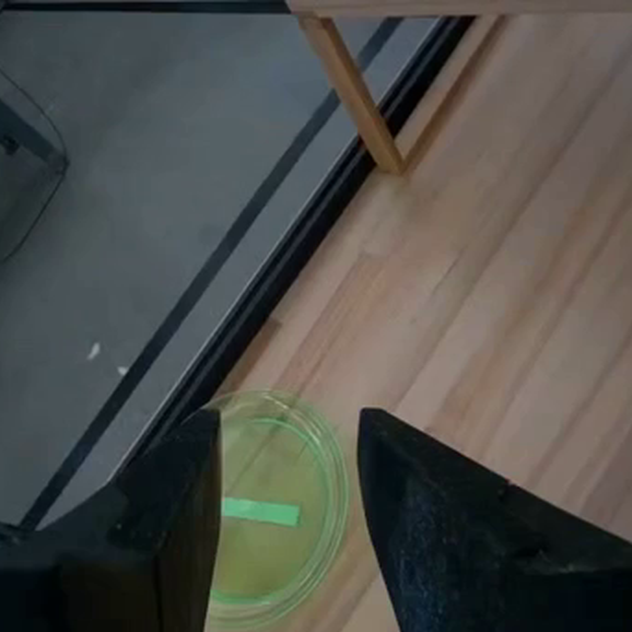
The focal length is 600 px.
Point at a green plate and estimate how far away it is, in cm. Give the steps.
Position in the image: (268, 498)
Endpoints: (279, 620), (281, 394)
Size in the image = sqrt((281 - 279)**2 + (620 - 394)**2) = 226 px
Actual size ~ 14.8 cm
Depth = focal length * actual size / size in the image = 600 * 14.8 / 226 = 39.3 cm
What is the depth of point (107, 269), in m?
2.16
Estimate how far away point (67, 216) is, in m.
2.49
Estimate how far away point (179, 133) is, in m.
2.35
